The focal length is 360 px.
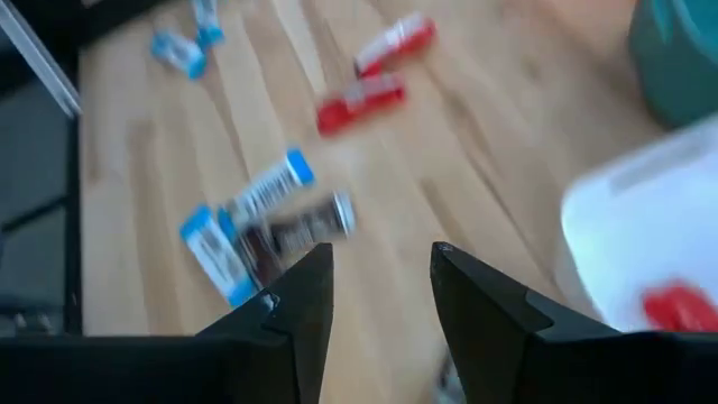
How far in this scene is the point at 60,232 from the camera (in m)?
0.370

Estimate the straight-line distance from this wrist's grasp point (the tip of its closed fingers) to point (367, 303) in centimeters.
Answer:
16.1

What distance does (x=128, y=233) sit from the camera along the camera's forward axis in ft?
1.137

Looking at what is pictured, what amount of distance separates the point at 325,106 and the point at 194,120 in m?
0.157

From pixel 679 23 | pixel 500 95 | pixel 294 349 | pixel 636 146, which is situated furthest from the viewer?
pixel 500 95

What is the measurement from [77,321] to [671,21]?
48.8cm

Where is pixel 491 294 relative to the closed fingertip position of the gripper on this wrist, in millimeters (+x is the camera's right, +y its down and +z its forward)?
(16, 0, -37)

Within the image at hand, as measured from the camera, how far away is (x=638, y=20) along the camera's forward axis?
0.254 metres

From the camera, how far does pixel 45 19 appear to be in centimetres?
45.5

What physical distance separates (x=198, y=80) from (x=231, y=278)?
9.64 inches

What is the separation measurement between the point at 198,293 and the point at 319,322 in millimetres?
258

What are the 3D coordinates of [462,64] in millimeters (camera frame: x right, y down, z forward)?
(93, -118, 318)

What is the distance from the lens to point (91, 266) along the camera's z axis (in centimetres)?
34.2

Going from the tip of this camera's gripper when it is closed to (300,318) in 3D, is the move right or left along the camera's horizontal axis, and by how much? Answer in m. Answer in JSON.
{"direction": "left", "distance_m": 0.020}

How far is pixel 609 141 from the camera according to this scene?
0.843ft

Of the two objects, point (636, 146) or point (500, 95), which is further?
point (500, 95)

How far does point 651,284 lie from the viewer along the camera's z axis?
0.214 m

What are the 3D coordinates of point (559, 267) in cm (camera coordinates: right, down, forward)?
(12.9, 4.3, 23.0)

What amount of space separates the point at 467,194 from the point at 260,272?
167 mm

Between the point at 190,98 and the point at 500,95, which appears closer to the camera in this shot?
the point at 500,95

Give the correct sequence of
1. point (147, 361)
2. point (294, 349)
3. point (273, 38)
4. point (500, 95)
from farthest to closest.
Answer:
point (273, 38)
point (500, 95)
point (294, 349)
point (147, 361)

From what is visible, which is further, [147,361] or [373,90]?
[373,90]

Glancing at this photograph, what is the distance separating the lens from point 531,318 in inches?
2.47

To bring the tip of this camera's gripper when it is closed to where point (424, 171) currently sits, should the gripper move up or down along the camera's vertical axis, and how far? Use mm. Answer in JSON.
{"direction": "up", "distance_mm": 41}

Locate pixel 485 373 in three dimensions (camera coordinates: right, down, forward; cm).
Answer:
(2.6, 3.5, 7.4)

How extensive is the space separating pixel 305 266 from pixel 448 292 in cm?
3.6

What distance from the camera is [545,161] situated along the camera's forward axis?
0.265 m
